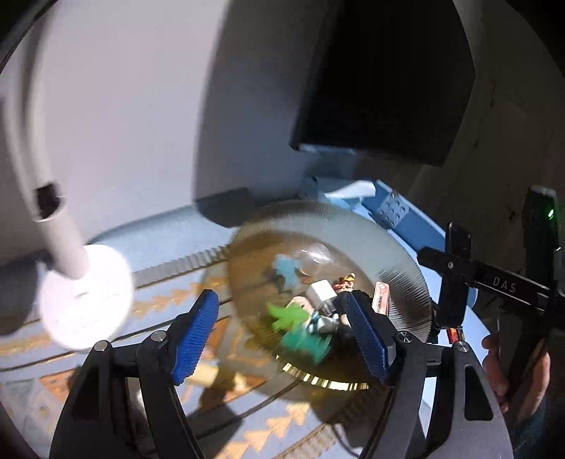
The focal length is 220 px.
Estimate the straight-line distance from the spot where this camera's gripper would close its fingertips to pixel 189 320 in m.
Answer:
0.060

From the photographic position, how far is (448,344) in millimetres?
267

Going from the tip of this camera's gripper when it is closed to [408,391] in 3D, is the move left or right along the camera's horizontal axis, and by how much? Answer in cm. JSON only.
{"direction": "right", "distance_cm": 4.1}

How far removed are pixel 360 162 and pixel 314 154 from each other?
0.651 feet

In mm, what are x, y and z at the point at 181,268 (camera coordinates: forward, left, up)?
(274, 134, -44)

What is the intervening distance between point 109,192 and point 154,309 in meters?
0.172

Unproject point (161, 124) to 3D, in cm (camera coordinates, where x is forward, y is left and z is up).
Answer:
(22.3, 15.2, 14.3)

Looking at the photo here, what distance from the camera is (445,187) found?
1.054m

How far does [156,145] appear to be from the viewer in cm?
23.9

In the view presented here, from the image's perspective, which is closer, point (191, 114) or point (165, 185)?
point (191, 114)

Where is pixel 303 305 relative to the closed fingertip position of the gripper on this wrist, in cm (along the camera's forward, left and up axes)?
(13.6, -3.0, -5.5)

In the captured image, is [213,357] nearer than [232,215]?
Yes

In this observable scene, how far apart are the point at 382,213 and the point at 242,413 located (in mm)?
511

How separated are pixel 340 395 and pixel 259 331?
0.414 ft

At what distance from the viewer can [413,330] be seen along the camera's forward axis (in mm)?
220

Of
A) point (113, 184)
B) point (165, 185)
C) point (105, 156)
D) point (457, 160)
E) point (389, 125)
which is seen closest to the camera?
point (105, 156)

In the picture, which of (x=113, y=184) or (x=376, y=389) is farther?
(x=113, y=184)

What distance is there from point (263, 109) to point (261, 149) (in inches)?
2.83

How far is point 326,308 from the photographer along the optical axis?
256mm

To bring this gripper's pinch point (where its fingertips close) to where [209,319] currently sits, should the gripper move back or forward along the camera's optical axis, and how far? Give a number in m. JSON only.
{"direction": "back", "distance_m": 0.028}

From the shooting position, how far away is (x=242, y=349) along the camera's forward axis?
217mm

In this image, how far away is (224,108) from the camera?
0.856 feet

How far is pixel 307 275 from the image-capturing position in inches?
12.26

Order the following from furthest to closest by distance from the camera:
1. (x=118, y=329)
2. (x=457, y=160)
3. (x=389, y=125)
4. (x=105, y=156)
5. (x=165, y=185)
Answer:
(x=457, y=160), (x=389, y=125), (x=165, y=185), (x=105, y=156), (x=118, y=329)

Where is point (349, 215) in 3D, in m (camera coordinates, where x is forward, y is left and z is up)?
(0.343, -0.114, 0.034)

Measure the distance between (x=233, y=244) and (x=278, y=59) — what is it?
10.79 inches

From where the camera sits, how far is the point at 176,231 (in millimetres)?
315
